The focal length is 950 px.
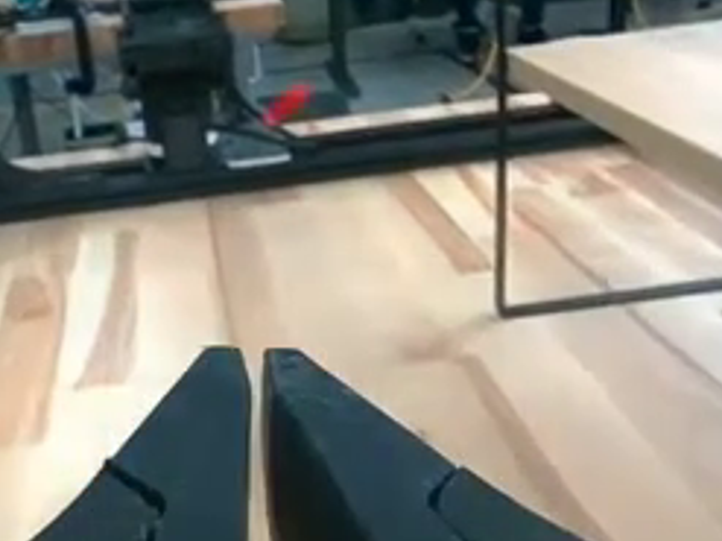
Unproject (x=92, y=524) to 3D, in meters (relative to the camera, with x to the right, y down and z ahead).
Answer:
(-0.019, 0.018, 0.064)

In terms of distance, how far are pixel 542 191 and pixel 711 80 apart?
0.31 metres

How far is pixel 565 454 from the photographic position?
42.2 cm

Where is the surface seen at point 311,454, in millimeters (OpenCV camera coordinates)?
(-4, 15, 80)

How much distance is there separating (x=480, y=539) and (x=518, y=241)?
57.2 centimetres

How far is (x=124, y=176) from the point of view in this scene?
0.74m

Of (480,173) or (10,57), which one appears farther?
(10,57)

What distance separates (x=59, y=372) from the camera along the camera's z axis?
499mm

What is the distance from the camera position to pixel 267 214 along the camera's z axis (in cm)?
70.0

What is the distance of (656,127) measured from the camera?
353 mm

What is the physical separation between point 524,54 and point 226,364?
396 mm

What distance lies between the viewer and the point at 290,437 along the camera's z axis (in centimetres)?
8.6

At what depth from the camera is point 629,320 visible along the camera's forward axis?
529 millimetres

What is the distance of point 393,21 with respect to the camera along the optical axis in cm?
472.9

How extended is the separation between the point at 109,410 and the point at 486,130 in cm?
45.4

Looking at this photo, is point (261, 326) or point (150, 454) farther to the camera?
point (261, 326)

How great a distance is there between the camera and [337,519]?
0.07 m

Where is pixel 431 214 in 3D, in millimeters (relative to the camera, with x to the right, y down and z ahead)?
(46, -39, 681)

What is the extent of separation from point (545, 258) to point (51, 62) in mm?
1268

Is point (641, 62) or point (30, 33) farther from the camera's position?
point (30, 33)

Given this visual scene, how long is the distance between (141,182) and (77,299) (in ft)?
0.59

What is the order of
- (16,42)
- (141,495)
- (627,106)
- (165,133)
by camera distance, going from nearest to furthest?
(141,495) → (627,106) → (165,133) → (16,42)

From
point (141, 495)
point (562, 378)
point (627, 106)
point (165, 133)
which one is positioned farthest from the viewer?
point (165, 133)
